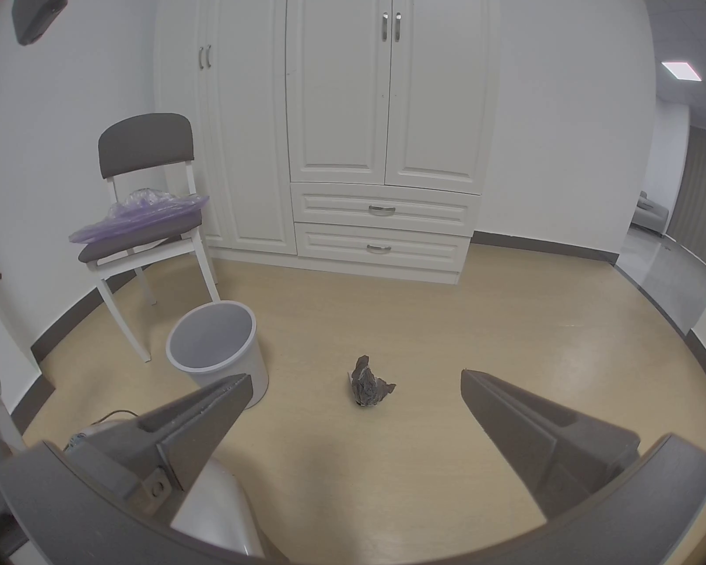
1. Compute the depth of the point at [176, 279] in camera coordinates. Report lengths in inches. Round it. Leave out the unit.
41
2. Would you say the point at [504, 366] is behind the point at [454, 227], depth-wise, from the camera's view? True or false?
False
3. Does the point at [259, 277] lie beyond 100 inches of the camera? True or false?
False
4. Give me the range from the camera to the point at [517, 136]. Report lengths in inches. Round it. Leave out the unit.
40
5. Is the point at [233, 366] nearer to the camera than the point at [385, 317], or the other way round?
point at [233, 366]
